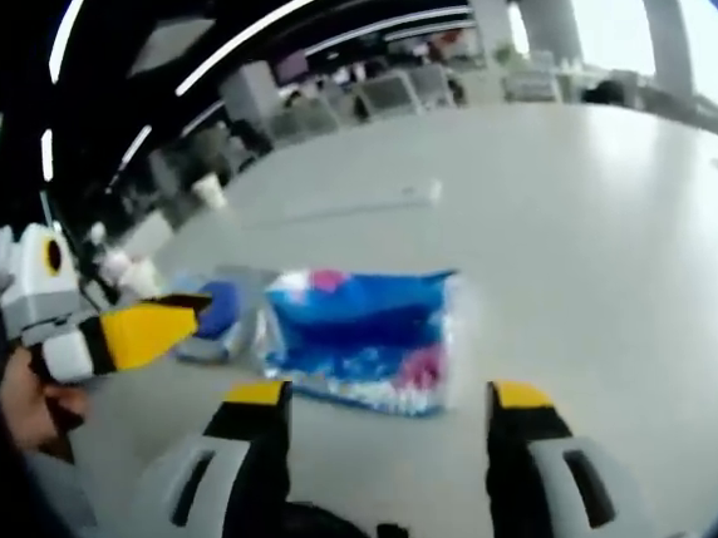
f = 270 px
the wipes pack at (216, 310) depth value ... 0.253 m.
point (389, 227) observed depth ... 0.276 m.
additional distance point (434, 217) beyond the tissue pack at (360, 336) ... 0.100 m.
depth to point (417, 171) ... 0.366 m.
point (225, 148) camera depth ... 2.666 m.
